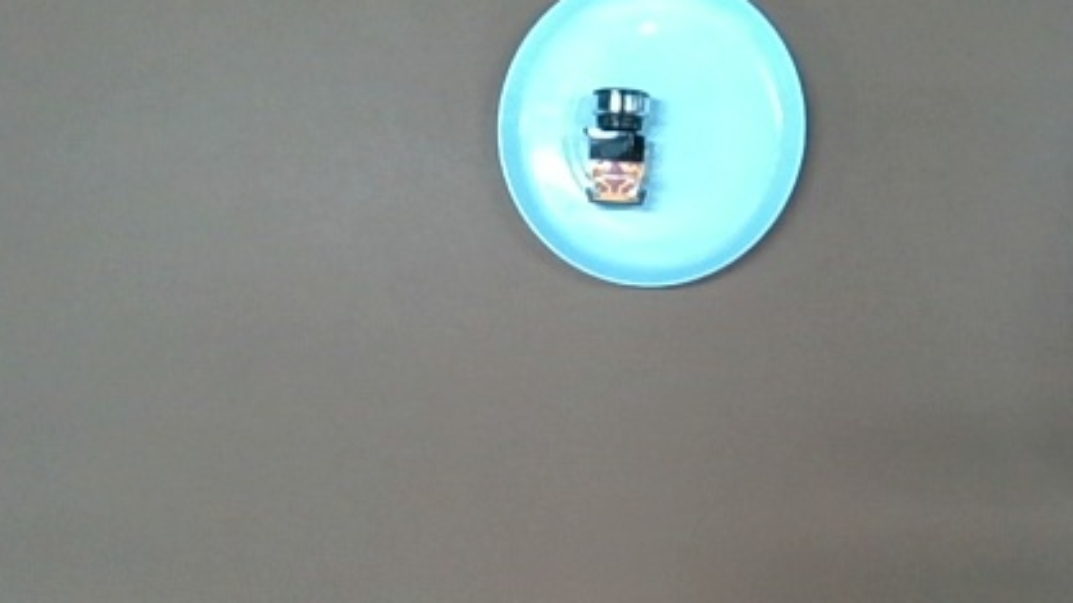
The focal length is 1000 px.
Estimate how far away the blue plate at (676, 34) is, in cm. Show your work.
Actual span ≈ 18.5 cm
Edge pixels: (499, 128), (804, 128)
Span in pixels = 804 − 499 = 305 px
Distance from the camera = focal length × actual span / span in pixels = 1000 × 18.5 / 305 = 60.7 cm
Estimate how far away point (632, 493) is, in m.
0.66
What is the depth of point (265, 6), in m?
0.62
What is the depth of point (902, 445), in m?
0.64
